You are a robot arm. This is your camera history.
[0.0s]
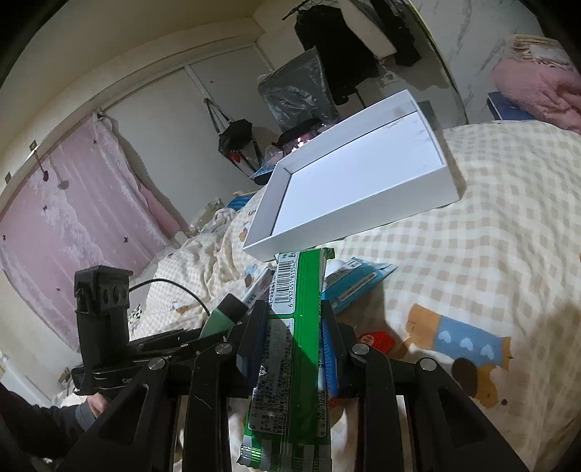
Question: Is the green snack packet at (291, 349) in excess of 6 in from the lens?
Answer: nope

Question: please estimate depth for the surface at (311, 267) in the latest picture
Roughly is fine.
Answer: 5 in

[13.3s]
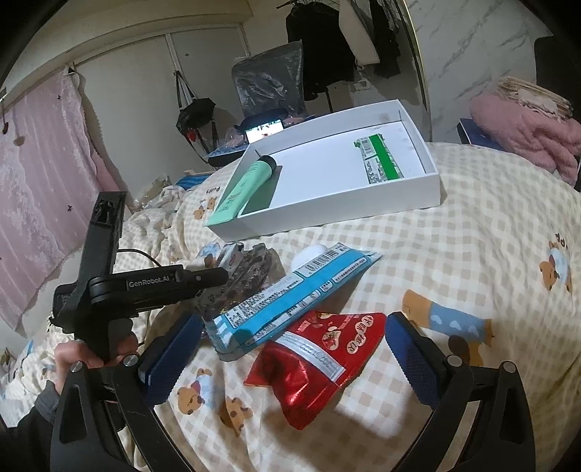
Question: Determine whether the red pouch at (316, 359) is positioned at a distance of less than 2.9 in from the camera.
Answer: nope

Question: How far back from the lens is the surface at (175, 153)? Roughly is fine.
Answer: 54 in

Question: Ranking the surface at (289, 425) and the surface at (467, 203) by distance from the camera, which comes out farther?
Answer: the surface at (467, 203)

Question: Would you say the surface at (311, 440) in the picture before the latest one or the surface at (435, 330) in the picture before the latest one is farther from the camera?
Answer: the surface at (435, 330) in the picture before the latest one

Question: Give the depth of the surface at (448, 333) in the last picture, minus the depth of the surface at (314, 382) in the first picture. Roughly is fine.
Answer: 1 in

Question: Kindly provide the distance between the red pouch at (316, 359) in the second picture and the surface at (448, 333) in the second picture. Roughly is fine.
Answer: 3 in

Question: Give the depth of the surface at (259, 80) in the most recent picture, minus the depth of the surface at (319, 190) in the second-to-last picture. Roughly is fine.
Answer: 27 in

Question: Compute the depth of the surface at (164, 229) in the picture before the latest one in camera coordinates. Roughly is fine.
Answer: 53 in

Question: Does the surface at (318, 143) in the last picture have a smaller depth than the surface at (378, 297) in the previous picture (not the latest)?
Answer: nope

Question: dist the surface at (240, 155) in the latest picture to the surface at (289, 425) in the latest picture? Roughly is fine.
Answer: 37 in

